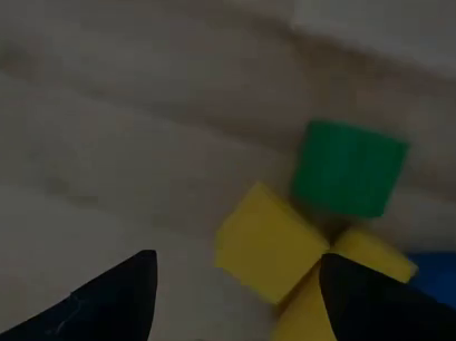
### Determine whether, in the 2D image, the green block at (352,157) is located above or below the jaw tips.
above

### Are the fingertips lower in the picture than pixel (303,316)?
no

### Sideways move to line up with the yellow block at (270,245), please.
right: 11 millimeters

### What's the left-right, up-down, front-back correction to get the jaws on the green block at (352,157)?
right: 43 millimeters / up: 24 millimeters / forward: 37 millimeters

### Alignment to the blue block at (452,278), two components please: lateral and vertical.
right: 88 millimeters / down: 24 millimeters

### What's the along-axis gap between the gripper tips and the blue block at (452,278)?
30 millimeters

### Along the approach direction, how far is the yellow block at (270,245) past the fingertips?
20 millimeters

